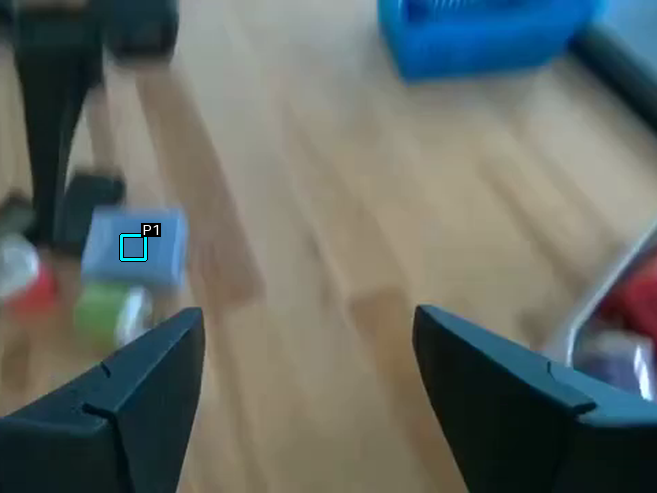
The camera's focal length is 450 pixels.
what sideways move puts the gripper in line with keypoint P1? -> left: 9.6 cm
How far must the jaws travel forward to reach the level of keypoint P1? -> 15.3 cm
